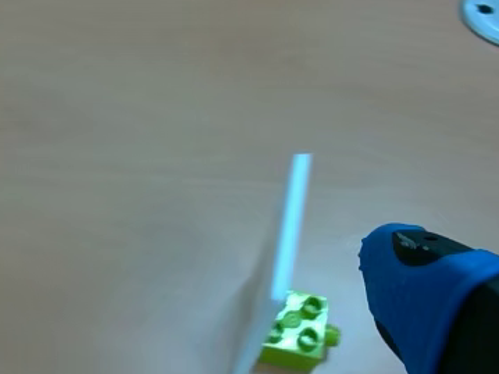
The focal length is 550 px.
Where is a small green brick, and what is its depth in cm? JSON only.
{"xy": [300, 337], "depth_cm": 24.8}
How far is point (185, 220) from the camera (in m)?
0.310
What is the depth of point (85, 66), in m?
0.375
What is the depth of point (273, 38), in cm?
40.0
